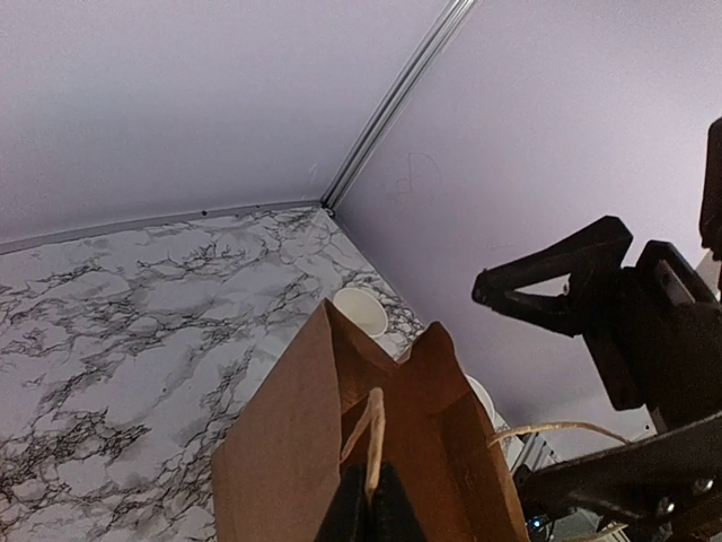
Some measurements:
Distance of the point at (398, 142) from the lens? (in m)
0.811 meters or so.
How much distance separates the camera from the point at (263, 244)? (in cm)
About 69.4 centimeters from the camera.
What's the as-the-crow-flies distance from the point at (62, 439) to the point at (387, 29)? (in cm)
Around 80.9 centimeters, point to point.
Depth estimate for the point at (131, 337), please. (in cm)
It's 43.3 centimeters away.
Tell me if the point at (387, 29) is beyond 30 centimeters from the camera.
Yes
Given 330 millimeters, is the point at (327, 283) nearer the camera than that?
No
